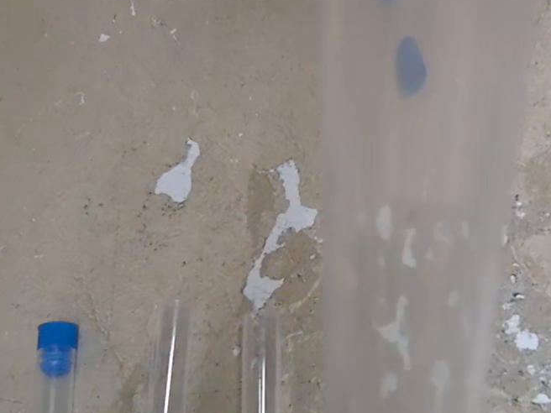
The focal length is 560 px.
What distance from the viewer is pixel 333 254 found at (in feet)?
0.760

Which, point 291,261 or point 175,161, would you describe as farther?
point 175,161

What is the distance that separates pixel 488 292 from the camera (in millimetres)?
196

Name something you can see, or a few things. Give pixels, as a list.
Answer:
- clear test tube (415, 289)

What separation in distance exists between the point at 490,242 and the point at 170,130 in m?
0.170

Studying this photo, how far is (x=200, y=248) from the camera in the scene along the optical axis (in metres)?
0.266

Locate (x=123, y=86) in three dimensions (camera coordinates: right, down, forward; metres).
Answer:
(-0.077, -0.058, 0.330)

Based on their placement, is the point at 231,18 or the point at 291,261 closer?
the point at 291,261

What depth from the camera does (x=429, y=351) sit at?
197mm

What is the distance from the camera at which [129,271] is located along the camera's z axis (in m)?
0.280

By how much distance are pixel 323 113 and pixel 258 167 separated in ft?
0.124

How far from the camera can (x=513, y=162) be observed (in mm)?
211

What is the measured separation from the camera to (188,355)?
0.248 meters

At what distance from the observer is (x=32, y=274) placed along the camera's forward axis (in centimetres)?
30.9

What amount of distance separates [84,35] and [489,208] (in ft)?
0.852

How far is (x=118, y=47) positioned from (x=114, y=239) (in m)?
0.110

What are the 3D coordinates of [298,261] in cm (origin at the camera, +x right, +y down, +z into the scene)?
(1.1, 2.2, 23.9)
